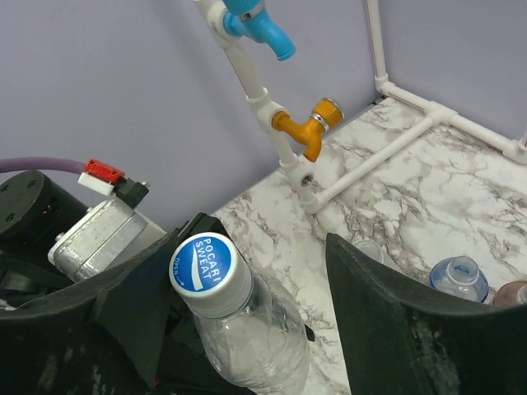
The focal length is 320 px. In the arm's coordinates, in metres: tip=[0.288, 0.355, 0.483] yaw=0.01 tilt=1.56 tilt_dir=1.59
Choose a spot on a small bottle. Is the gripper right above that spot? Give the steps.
Small bottle: at (511, 295)
Where the gripper would land: below the image
Offset right in the image ≈ 0.199 m
Offset up in the image ≈ 0.067 m
Image right, in the arm's axes = (cos(yaw), sin(yaw)) = (cos(0.01), sin(0.01)) = (1.000, 0.010)
Image up, in the arm's axes = (-sin(yaw), cos(yaw)) = (-0.010, 1.000)
Move = offset right · image right + offset up · image up = 0.199 · (1.000, 0.010) + 0.067 · (-0.010, 1.000) = (0.198, 0.069) m
Goal = tip + move = (0.288, 0.355) + (0.198, 0.069) = (0.486, 0.424) m
Length of the move = √(0.198² + 0.069²) = 0.210 m
Lined up (within 0.02 m)? 0.210 ≥ 0.02, so no
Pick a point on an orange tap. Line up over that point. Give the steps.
Orange tap: at (326, 115)
Where the gripper would land: below the image
Offset right in the image ≈ 0.040 m
Offset up in the image ≈ 0.270 m
Image right, in the arm's axes = (cos(yaw), sin(yaw)) = (cos(0.01), sin(0.01)) = (1.000, 0.010)
Image up, in the arm's axes = (-sin(yaw), cos(yaw)) = (-0.010, 1.000)
Move = offset right · image right + offset up · image up = 0.040 · (1.000, 0.010) + 0.270 · (-0.010, 1.000) = (0.037, 0.270) m
Goal = tip + move = (0.288, 0.355) + (0.037, 0.270) = (0.325, 0.625) m
Length of the move = √(0.037² + 0.270²) = 0.273 m
Lined up before moving (within 0.02 m)? 0.273 ≥ 0.02, so no
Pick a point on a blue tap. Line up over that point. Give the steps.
Blue tap: at (248, 20)
Where the gripper would land: below the image
Offset right in the image ≈ -0.009 m
Offset up in the image ≈ 0.239 m
Image right, in the arm's axes = (cos(yaw), sin(yaw)) = (cos(0.01), sin(0.01)) = (1.000, 0.010)
Image up, in the arm's axes = (-sin(yaw), cos(yaw)) = (-0.010, 1.000)
Move = offset right · image right + offset up · image up = -0.009 · (1.000, 0.010) + 0.239 · (-0.010, 1.000) = (-0.011, 0.239) m
Goal = tip + move = (0.288, 0.355) + (-0.011, 0.239) = (0.277, 0.594) m
Length of the move = √((-0.011)² + 0.239²) = 0.239 m
Lined up before moving (within 0.02 m)? 0.239 ≥ 0.02, so no
